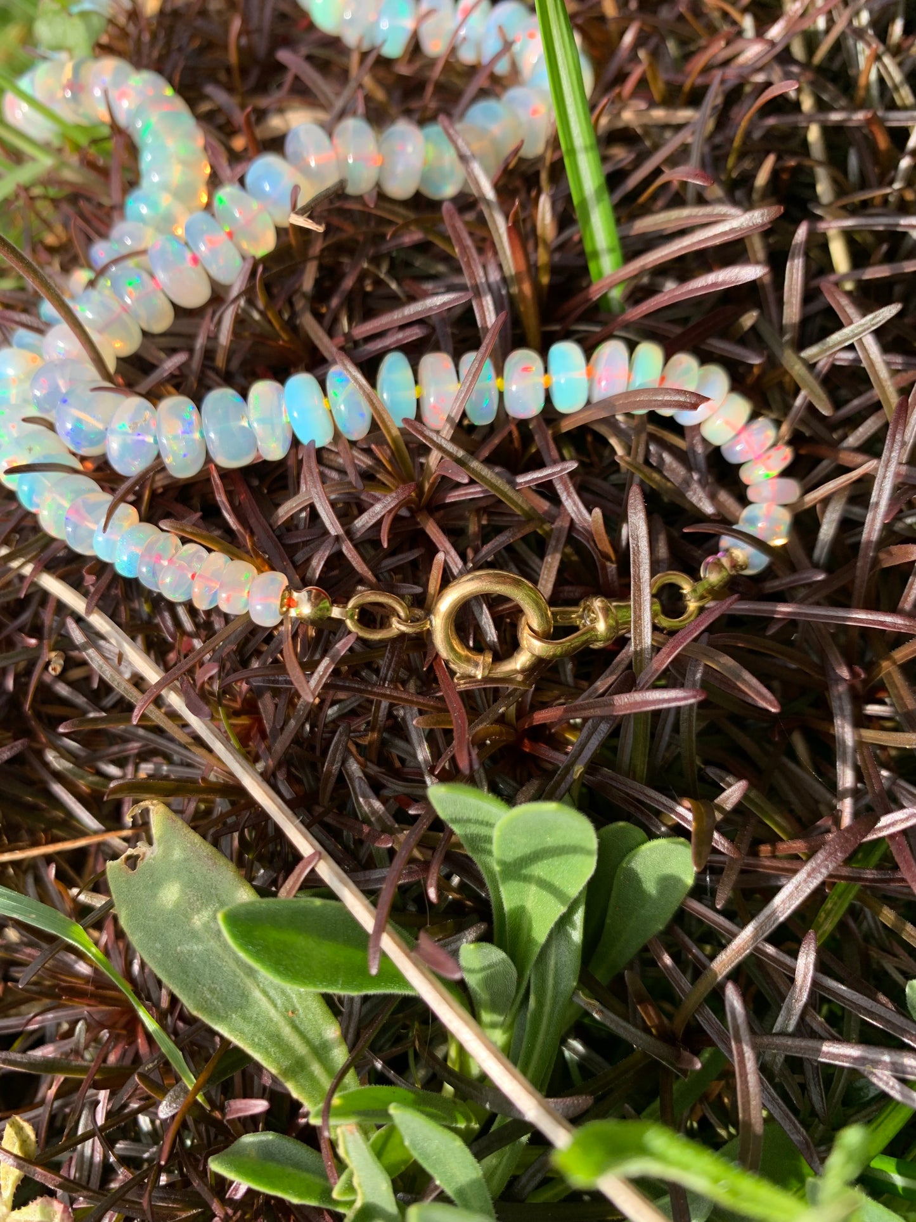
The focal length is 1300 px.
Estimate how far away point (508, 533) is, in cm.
11.3
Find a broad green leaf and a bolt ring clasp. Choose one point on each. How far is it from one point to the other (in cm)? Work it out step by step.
Broad green leaf: pixel (210, 964), depth ≈ 10.4 cm
Bolt ring clasp: pixel (485, 659), depth ≈ 10.6 cm
Offset across the image ≈ 3.3 cm
Depth offset = 10.6 - 10.4 = 0.2 cm
Straight-line distance = sqrt(offset across the image^2 + depth offset^2) = sqrt(3.3^2 + 0.2^2) = 3.3 cm
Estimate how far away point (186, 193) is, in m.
0.133
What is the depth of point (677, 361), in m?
0.117
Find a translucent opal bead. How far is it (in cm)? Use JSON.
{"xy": [227, 428], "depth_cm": 11.8}
